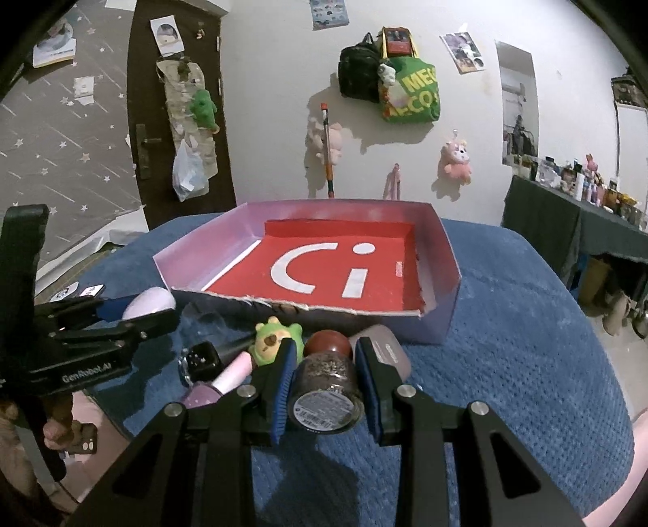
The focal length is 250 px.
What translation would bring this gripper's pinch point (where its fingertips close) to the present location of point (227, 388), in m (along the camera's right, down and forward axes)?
(-0.074, 0.043, 0.033)

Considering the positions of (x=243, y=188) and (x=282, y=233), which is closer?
(x=282, y=233)

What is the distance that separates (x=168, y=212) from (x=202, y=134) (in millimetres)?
493

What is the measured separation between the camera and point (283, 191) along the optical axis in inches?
60.10

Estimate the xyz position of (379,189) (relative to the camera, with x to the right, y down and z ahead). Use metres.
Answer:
(0.328, -0.551, 1.402)

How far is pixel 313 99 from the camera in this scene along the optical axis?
3.808ft

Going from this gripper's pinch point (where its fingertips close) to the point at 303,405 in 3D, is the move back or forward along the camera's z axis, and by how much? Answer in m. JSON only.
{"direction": "back", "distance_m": 0.044}

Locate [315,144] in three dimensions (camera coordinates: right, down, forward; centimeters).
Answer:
(-5.1, -77.3, 124.7)

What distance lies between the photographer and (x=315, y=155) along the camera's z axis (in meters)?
1.360

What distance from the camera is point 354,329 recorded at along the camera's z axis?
0.206 meters

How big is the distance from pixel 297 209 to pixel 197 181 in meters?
0.915

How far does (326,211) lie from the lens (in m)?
0.390

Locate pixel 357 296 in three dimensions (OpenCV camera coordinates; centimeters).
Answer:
(3.5, 1.6, 26.8)

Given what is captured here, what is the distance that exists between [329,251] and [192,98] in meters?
1.285

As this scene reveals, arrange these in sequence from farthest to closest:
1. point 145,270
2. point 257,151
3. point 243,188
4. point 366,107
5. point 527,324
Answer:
point 243,188 > point 257,151 > point 366,107 > point 145,270 > point 527,324

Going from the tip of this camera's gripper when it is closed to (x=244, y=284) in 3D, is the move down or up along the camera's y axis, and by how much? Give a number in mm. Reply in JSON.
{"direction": "up", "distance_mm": 33}

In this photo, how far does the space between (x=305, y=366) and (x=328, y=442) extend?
0.265 ft

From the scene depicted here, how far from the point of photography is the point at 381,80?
0.907m

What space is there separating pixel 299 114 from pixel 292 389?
154.1cm

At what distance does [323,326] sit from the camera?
21.2 cm

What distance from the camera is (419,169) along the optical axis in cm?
128.1

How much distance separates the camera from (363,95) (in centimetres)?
102.5

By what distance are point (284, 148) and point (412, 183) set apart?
31.75 inches

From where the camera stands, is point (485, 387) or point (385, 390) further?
point (485, 387)

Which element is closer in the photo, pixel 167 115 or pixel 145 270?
pixel 145 270

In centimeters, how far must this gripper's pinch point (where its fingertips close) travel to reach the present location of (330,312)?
6.6

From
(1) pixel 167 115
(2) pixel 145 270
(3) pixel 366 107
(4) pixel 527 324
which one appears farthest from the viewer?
(3) pixel 366 107
